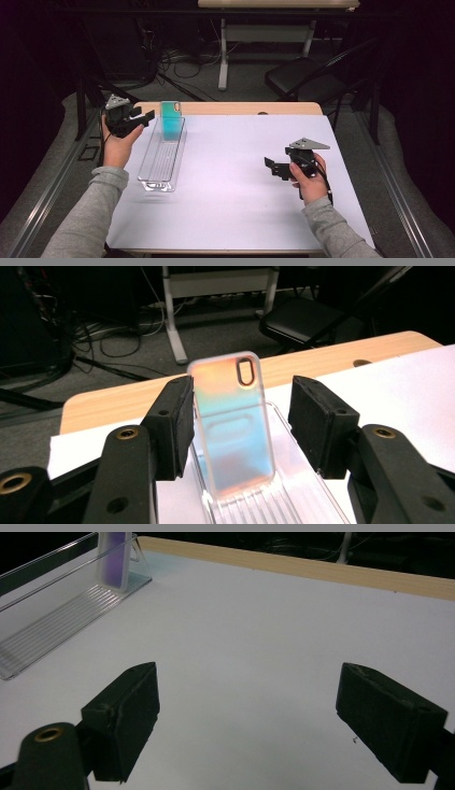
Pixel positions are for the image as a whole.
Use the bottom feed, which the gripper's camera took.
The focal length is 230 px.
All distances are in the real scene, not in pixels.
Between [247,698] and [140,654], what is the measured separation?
14.2cm

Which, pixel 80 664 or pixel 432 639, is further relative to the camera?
pixel 80 664

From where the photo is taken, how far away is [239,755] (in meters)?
0.188

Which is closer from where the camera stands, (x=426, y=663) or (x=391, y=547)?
(x=426, y=663)

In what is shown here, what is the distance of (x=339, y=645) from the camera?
24.9cm

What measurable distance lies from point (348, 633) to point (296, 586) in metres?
0.110

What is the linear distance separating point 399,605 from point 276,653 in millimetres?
164

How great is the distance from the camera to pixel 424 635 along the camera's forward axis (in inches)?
9.49

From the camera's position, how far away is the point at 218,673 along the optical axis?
0.246 m

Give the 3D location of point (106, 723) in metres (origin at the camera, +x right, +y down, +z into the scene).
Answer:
(-0.032, 0.016, 0.062)

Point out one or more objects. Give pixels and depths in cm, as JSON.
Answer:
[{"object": "tray", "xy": [59, 623], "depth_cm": 34.5}]

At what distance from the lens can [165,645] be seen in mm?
285

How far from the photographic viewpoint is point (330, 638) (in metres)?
0.256

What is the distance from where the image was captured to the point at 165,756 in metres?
0.194

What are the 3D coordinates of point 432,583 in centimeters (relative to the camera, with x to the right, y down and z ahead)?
(28.9, -11.0, 32.6)

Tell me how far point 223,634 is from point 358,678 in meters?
0.209

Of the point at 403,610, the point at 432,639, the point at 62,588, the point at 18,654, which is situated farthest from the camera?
the point at 62,588

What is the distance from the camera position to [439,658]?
8.72 inches
